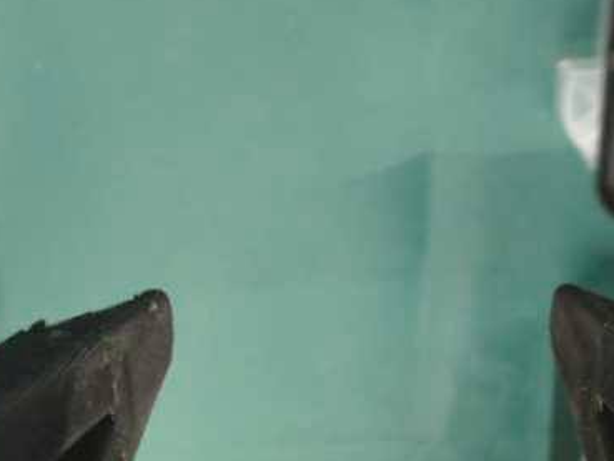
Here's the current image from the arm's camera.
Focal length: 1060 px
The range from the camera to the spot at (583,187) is 41 cm.
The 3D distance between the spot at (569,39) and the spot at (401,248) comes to 10 cm.
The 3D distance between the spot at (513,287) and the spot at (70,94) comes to 19 cm.
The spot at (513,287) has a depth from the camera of 43 cm.
